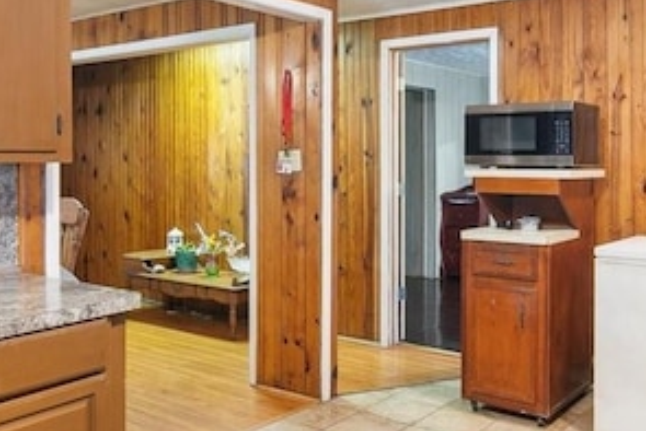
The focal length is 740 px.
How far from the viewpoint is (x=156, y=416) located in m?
3.80

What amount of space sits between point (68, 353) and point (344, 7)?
3289 mm

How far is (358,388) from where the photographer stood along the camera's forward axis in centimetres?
416

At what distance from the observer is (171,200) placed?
647 centimetres

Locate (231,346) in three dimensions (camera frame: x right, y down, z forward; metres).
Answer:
(-0.61, 0.88, 5.08)

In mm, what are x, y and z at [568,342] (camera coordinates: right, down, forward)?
(1237, 634, 3670)

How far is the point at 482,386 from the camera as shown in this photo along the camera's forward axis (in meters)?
3.65

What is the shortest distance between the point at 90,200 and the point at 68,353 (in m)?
5.47

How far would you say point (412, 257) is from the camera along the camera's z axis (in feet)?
26.0

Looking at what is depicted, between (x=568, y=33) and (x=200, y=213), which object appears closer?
(x=568, y=33)

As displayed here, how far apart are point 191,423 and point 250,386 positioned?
0.58 m

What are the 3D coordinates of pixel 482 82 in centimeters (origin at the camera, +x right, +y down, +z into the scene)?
(187, -156, 840)

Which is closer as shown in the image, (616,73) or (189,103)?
(616,73)

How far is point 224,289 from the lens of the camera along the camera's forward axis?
5.26 metres

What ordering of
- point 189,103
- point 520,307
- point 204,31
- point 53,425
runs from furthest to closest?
1. point 189,103
2. point 204,31
3. point 520,307
4. point 53,425

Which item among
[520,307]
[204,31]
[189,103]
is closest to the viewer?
[520,307]

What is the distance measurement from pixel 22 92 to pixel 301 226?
6.38 feet

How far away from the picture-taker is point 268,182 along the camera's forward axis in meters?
4.09

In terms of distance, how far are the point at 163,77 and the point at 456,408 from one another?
13.2 ft

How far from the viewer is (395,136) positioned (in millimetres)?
4948

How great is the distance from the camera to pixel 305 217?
3.92 meters

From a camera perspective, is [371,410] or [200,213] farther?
[200,213]

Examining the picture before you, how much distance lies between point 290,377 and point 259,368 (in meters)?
0.24
